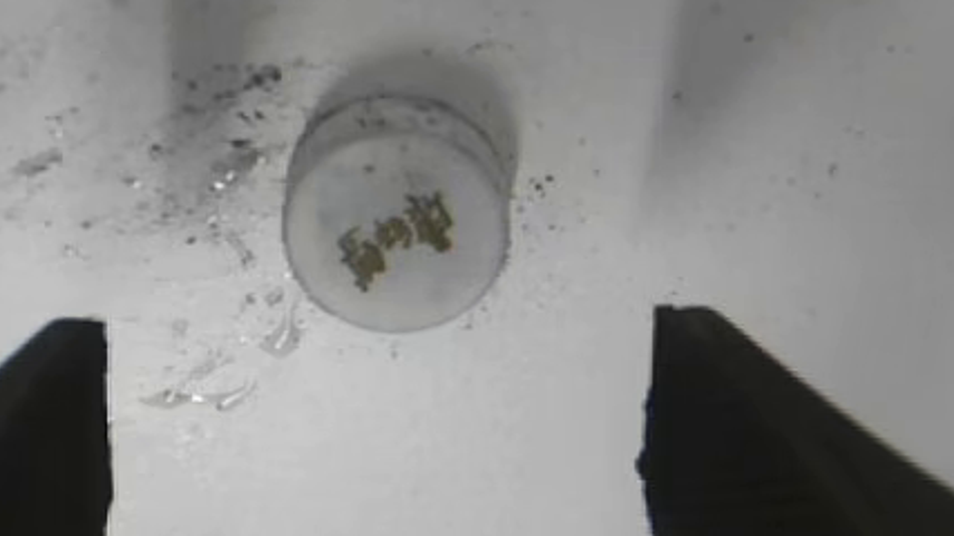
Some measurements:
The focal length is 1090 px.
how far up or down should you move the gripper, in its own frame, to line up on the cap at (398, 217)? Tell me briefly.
Go 11 mm up.
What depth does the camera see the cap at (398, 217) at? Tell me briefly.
That's 137 mm.
